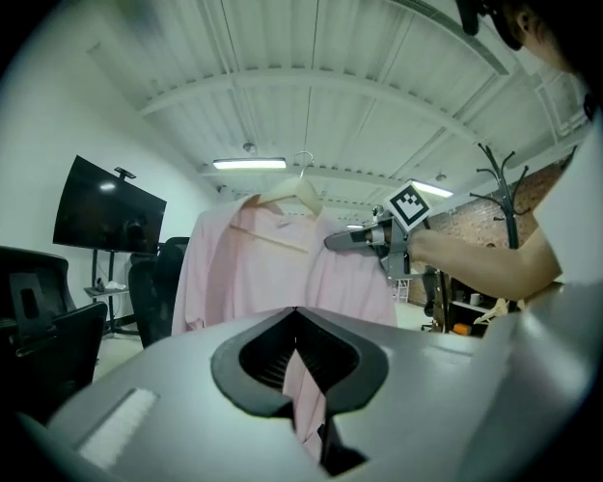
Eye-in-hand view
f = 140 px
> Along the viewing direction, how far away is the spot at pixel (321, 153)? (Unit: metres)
It's about 2.274 metres away.
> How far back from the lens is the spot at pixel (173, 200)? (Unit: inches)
The depth is 76.0 inches.
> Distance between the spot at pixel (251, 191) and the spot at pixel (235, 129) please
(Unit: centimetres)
Estimated: 207.9 centimetres.
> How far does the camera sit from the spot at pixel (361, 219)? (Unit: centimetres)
Roughly 499.4 centimetres from the viewpoint.
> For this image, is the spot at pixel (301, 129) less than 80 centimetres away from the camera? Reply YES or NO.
NO.
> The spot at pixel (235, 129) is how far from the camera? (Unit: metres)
Maybe 1.733 metres.
